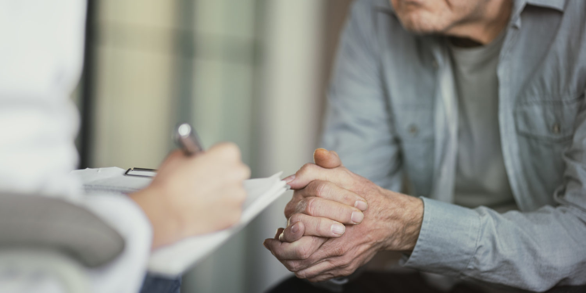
depth at the chest pocket at pixel (545, 143): 93.4 cm
depth to the rolled cuff: 80.4 cm
the beige t-shirt distance from lens: 103.8 cm
estimated depth of the spot at (372, 141): 110.2 cm
the spot at (439, 45) distance from viewpoint: 104.1 cm
the spot at (576, 108) to the spot at (46, 9) depth separation: 37.2 cm
true distance the beige t-shirt at pixel (479, 130) to the spot at (576, 108): 17.5 cm
